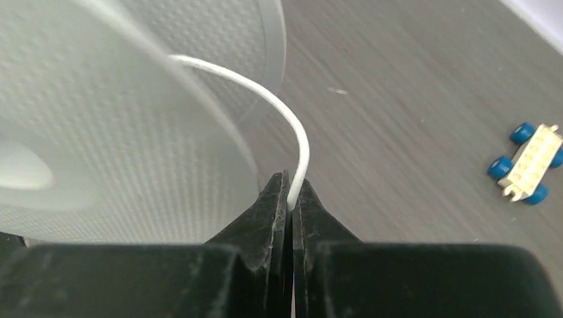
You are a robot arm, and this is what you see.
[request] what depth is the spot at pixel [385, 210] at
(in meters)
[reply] Roughly 0.414 m.
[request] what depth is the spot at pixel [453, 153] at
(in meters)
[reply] Roughly 0.447 m.
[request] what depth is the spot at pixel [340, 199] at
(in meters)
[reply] Roughly 0.416 m.
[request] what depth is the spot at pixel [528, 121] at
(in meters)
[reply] Roughly 0.474 m.
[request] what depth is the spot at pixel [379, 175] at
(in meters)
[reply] Roughly 0.429 m.
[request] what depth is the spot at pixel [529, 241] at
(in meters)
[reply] Roughly 0.413 m.
